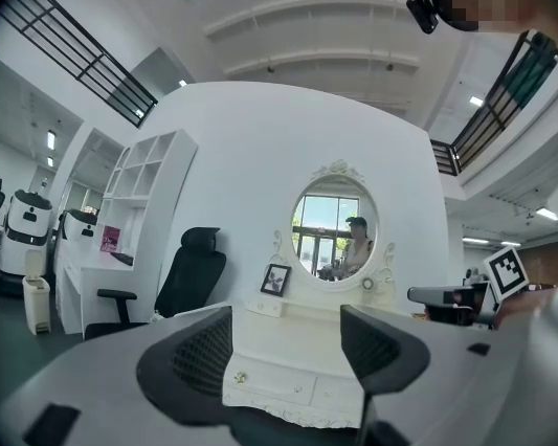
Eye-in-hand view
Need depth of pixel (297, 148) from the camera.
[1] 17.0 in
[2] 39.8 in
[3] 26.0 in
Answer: 2
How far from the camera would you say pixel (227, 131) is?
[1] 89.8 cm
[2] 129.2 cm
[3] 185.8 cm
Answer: 2
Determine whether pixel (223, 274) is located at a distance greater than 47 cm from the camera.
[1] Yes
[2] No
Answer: 1
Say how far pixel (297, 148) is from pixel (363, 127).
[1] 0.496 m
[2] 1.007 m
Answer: 1
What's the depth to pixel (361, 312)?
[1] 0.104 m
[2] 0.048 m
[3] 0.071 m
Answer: 3
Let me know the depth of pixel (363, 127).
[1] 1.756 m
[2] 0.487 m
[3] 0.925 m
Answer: 3
